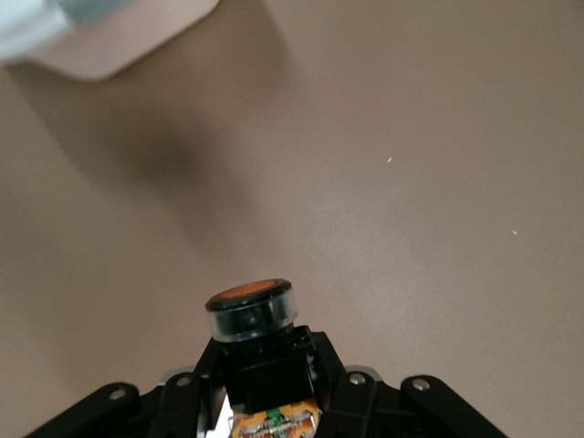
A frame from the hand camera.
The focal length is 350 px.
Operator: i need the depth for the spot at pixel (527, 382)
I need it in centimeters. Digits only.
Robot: 40.9
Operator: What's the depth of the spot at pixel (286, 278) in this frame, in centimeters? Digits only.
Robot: 38.4
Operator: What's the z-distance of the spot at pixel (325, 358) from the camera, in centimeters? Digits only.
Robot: 13.2
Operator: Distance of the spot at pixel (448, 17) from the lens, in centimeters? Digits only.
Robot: 37.2
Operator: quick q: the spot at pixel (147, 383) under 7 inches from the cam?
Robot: no
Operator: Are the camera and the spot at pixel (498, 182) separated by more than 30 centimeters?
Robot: yes
